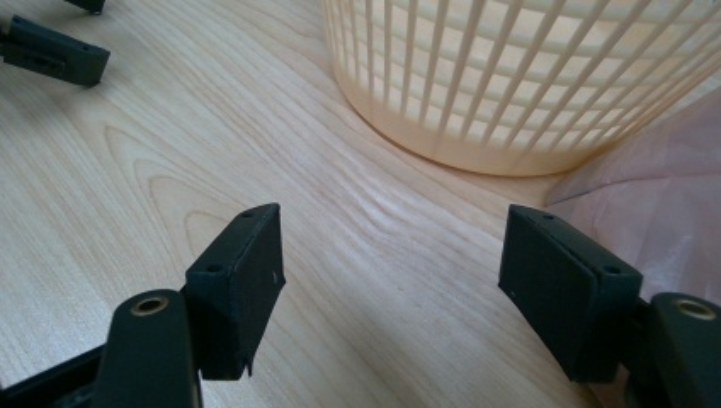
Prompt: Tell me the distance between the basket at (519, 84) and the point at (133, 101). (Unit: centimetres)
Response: 20 cm

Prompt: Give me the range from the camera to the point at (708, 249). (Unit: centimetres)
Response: 10 cm

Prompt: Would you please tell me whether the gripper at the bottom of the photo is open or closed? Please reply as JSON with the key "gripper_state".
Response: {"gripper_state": "open"}

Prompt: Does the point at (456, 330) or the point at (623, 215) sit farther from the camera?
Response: The point at (456, 330)

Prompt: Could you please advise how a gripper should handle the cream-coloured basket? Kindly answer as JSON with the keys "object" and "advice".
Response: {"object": "cream-coloured basket", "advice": "Grip it gently by its slatted wall or rim, avoid squeezing hard enough to bend the thin slats, and keep it upright while lifting."}

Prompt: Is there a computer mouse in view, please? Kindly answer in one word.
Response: No

